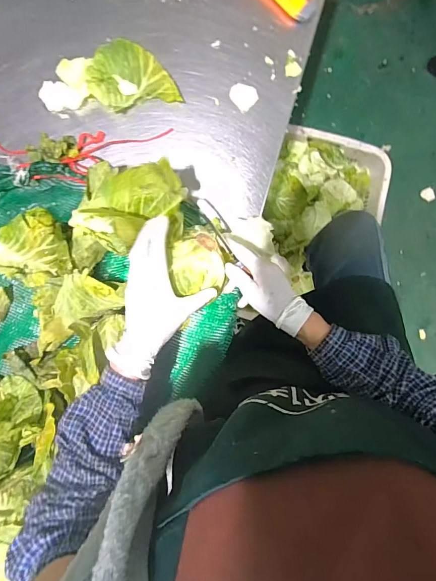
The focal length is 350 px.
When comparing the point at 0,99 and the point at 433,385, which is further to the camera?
the point at 0,99

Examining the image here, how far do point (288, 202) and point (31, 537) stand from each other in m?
0.982

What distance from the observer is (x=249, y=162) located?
57.7 centimetres

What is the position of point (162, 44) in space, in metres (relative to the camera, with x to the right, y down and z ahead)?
(-0.088, -0.389, 0.547)

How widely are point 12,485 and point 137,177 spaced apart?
1.575ft

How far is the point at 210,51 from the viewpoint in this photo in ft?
1.811

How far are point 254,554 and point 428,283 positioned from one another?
1.488 metres

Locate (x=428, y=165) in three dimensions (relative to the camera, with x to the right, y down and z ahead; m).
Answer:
(0.816, -0.489, 1.373)

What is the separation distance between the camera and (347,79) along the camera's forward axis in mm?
1333

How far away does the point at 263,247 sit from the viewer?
1.807 ft

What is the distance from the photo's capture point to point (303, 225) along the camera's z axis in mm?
1080

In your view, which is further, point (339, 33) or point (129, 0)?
point (339, 33)

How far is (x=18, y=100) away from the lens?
552mm

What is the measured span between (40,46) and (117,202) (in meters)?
0.311

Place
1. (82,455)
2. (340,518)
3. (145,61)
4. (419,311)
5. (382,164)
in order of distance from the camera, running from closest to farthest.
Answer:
(340,518) → (82,455) → (145,61) → (382,164) → (419,311)

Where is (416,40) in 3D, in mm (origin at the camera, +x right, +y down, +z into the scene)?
(748, -948, 1322)

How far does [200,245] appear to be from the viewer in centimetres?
46.6

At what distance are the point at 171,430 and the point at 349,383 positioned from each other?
224 mm

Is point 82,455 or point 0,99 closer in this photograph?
point 82,455

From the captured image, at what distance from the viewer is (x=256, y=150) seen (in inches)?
22.65

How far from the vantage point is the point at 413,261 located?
55.92 inches

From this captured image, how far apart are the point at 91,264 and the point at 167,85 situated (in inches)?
11.89

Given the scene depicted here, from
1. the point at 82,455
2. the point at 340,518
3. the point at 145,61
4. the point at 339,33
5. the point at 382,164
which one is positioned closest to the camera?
the point at 340,518
